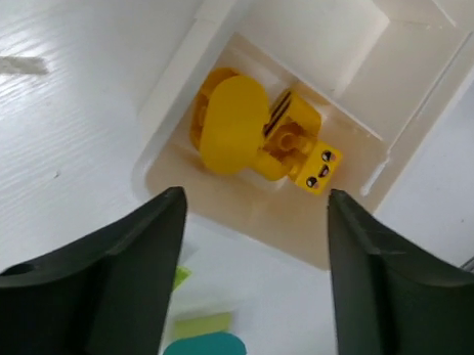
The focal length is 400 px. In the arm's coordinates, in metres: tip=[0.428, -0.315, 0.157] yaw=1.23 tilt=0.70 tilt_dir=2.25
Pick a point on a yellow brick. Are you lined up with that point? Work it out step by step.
Yellow brick: pixel (312, 166)
Where the gripper would land if it went straight down: (175, 123)
Offset right in the image ≈ 0.080 m
Offset up in the image ≈ -0.027 m
Image right, in the arm's axes = (cos(yaw), sin(yaw)) = (cos(1.23), sin(1.23)) = (0.334, 0.942)
Image up, in the arm's axes = (-sin(yaw), cos(yaw)) = (-0.942, 0.334)
Move = offset right × image right + offset up × image up = 0.080 × (0.334, 0.942) + (-0.027) × (-0.942, 0.334) = (0.052, 0.066) m
Target = tip + move = (0.428, -0.315) + (0.052, 0.066) = (0.480, -0.249) m
Length of the move = √(0.052² + 0.066²) = 0.084 m
Lined up (within 0.02 m)? 0.084 ≥ 0.02, so no
